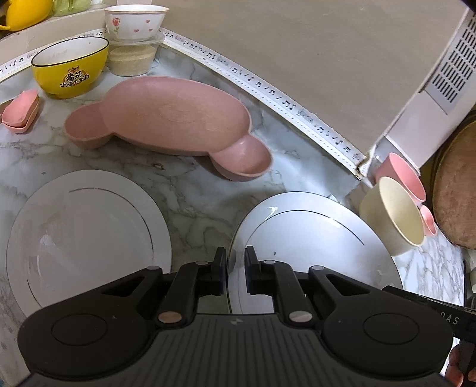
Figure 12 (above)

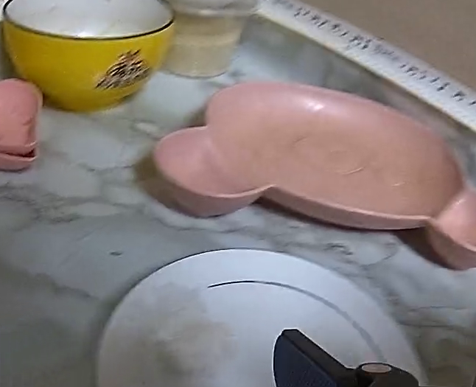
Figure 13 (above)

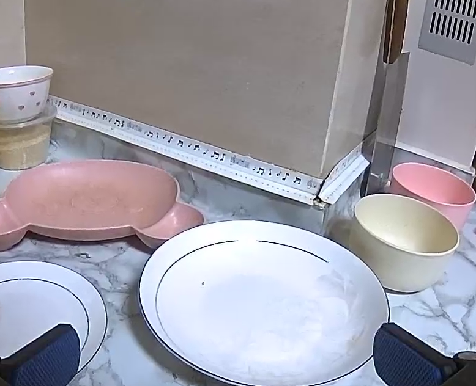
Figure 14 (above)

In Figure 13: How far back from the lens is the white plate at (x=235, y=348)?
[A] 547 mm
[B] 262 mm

[B]

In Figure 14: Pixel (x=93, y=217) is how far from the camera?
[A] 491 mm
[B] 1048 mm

[A]

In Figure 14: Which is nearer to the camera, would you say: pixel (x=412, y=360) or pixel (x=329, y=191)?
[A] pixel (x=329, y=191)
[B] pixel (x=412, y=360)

[B]

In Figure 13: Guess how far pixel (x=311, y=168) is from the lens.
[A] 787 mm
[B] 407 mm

[B]

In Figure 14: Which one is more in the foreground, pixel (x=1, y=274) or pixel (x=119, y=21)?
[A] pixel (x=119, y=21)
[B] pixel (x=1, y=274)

[B]

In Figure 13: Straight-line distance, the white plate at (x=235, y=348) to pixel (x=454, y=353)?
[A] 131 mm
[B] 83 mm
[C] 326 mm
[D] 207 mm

[A]

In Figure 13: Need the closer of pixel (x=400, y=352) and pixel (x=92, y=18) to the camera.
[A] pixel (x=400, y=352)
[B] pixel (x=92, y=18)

[A]

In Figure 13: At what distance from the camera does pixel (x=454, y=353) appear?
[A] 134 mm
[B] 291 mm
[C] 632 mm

[B]

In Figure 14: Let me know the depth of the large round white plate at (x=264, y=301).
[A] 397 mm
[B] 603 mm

[A]

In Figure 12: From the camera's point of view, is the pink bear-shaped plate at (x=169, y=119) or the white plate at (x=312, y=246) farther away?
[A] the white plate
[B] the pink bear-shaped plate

[B]

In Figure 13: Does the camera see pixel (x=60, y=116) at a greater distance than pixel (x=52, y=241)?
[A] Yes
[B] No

[A]

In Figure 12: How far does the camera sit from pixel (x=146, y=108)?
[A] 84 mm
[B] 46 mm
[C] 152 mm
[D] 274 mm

[D]

